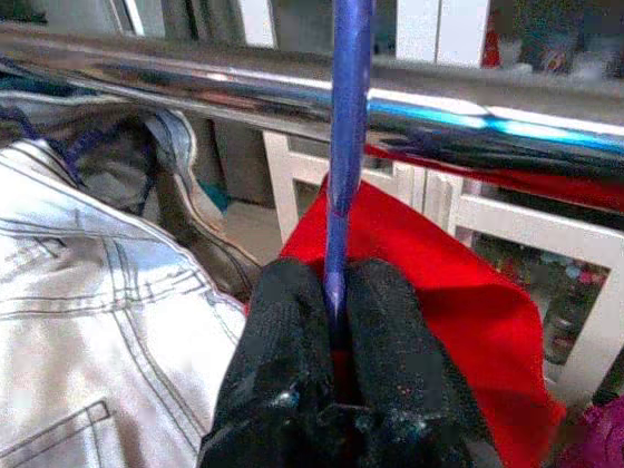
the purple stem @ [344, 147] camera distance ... 7.0 centimetres
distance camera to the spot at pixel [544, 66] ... 58.8 centimetres
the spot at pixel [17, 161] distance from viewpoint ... 18.6 centimetres
